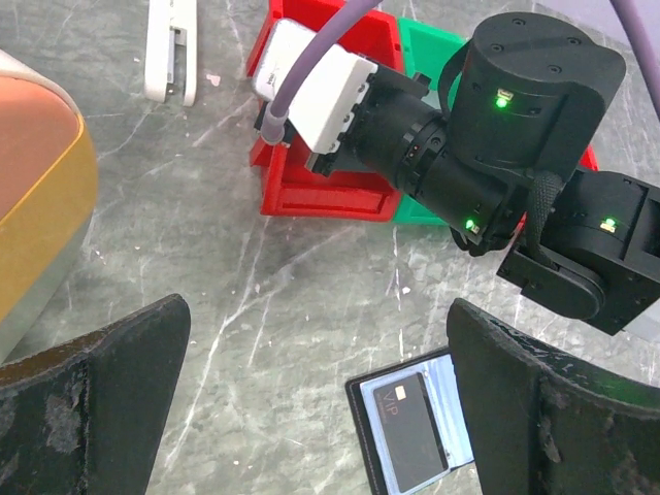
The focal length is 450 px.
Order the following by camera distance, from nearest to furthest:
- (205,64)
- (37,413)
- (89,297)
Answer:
(37,413) → (89,297) → (205,64)

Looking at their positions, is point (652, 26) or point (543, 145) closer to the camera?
point (543, 145)

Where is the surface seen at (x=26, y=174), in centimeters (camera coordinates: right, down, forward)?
(-10.2, -2.4, 14.9)

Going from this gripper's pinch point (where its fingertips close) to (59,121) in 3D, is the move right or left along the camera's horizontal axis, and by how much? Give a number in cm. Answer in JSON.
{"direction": "left", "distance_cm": 8.7}

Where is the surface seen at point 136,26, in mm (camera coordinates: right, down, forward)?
(-164, -188, 378)

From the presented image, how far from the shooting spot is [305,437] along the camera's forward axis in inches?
13.77

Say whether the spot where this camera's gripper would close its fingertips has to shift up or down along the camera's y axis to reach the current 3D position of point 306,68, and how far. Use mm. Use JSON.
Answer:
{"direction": "up", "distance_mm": 97}

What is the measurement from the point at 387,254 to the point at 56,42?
0.325 meters

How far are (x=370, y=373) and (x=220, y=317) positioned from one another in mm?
138

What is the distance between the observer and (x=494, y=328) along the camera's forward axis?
109mm

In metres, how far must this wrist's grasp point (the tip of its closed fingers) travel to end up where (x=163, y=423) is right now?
0.058

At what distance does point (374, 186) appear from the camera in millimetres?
388

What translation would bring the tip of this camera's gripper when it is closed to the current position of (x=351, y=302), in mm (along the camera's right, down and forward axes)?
(24, 31, 247)

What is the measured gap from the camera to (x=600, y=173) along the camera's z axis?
25.7cm

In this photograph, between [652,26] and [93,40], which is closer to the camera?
[93,40]

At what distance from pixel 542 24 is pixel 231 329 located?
0.282m

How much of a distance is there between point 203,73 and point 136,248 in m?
0.169

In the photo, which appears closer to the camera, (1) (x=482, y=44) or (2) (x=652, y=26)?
(1) (x=482, y=44)

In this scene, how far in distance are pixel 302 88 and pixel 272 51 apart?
0.076 feet

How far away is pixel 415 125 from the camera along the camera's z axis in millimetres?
274

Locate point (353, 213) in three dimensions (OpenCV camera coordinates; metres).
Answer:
(0.020, -0.029, 0.384)

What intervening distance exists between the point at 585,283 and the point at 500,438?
16.2 cm

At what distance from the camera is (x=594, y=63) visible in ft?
0.645

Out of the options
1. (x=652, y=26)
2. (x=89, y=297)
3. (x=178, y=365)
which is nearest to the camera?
(x=178, y=365)

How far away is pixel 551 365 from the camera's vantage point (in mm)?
86

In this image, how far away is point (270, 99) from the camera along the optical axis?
236 millimetres

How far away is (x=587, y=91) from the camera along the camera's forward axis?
189 mm
